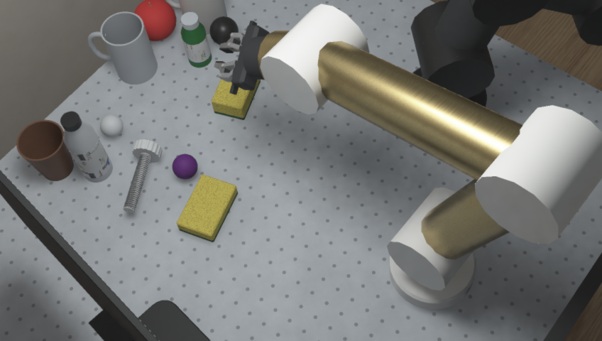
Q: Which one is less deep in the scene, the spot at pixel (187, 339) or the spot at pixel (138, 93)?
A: spot at pixel (187, 339)
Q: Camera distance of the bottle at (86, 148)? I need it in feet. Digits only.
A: 4.2
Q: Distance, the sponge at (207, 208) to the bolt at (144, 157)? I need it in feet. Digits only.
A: 0.5
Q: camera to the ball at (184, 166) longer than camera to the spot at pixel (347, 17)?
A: Yep.
